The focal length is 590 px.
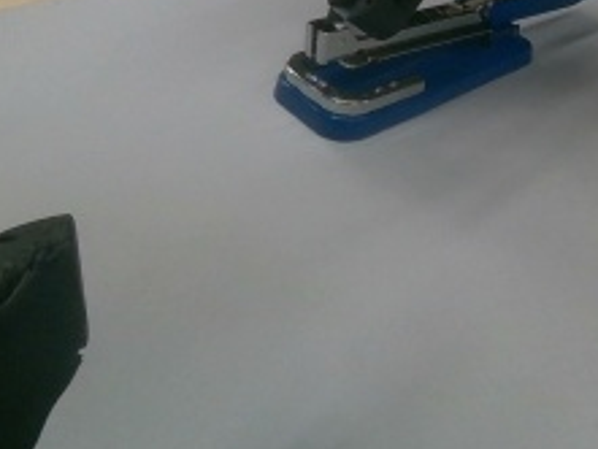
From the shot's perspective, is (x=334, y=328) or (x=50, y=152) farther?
(x=50, y=152)

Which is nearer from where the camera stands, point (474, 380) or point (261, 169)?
point (474, 380)

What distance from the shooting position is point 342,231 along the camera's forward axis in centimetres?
21.1

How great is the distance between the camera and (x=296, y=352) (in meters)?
0.17

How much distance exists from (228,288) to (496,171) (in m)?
0.12

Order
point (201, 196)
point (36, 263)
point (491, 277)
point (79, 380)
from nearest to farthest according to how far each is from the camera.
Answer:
1. point (36, 263)
2. point (79, 380)
3. point (491, 277)
4. point (201, 196)

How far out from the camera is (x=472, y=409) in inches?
6.38

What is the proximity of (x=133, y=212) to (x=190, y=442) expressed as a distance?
0.09 meters

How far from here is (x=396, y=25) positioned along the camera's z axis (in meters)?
0.24

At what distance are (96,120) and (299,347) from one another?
0.490 ft

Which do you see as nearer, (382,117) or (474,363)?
(474,363)

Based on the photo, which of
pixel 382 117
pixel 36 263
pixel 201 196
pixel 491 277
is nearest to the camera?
pixel 36 263

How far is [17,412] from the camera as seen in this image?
74 millimetres

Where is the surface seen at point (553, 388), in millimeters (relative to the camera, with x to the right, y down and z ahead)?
(71, 46, 167)

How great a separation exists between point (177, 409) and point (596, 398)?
11.6 centimetres

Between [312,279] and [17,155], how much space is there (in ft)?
0.45

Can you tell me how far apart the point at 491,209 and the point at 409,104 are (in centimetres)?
6.5

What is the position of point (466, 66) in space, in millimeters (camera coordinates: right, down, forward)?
(81, -76, 280)

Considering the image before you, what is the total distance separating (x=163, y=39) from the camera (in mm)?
318

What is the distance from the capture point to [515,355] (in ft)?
0.57

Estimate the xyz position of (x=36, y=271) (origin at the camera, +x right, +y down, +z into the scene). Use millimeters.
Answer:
(-35, 6, 78)

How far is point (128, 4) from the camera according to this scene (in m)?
0.35

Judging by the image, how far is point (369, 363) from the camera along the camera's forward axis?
17.2 cm
